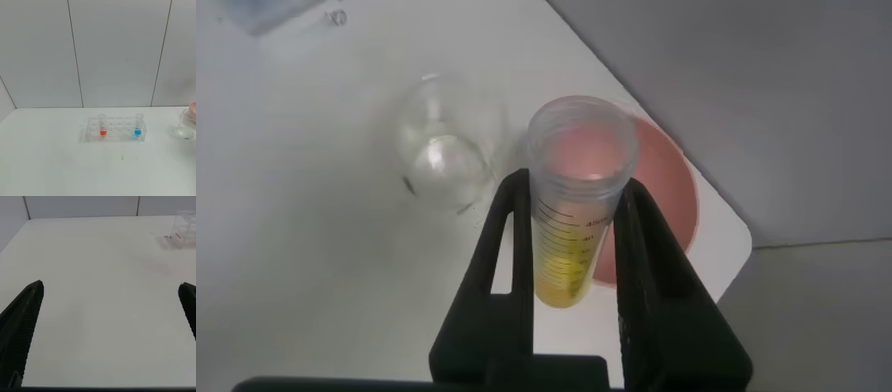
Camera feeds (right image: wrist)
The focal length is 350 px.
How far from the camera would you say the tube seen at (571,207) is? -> 4.3 inches
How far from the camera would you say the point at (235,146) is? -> 11.2 inches
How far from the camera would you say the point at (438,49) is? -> 13.8 inches
